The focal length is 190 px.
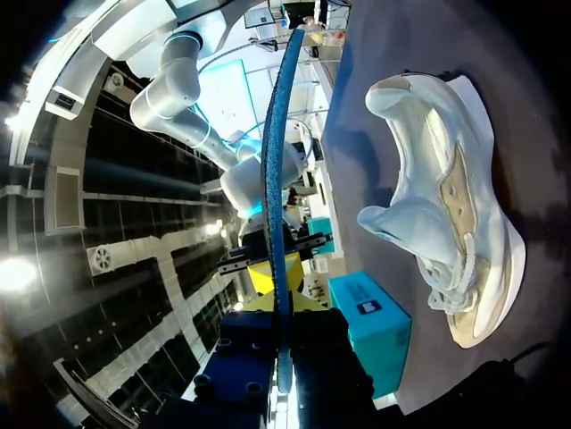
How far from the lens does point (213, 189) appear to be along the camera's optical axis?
6465 mm

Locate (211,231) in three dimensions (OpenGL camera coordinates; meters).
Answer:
(-2.754, -0.454, -6.756)

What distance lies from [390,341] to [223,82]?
235.2 centimetres

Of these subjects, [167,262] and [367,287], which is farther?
[167,262]

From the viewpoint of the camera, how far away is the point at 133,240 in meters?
3.432

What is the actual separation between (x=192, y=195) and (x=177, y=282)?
114.85 inches

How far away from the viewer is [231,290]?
739.8 centimetres

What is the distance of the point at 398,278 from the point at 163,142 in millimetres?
6366

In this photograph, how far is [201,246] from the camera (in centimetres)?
603.7

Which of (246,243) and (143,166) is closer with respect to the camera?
(246,243)

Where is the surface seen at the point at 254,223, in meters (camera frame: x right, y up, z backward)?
(-0.050, -0.008, -0.322)

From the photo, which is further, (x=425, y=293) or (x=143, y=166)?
(x=143, y=166)

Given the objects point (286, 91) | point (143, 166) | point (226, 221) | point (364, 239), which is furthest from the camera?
point (226, 221)

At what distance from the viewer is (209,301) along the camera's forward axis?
5853mm

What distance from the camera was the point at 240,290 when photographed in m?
7.506

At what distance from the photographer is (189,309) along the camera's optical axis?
4.789m

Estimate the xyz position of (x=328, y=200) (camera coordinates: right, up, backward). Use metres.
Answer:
(0.347, 0.142, -1.434)

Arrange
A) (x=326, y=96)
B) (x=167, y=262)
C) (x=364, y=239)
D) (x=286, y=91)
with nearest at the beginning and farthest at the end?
1. (x=286, y=91)
2. (x=364, y=239)
3. (x=326, y=96)
4. (x=167, y=262)

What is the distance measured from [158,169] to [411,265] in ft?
19.266

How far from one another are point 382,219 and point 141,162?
5.544 meters

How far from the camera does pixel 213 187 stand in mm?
6541

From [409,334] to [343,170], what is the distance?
1.941 ft

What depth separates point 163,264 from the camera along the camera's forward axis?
4285mm
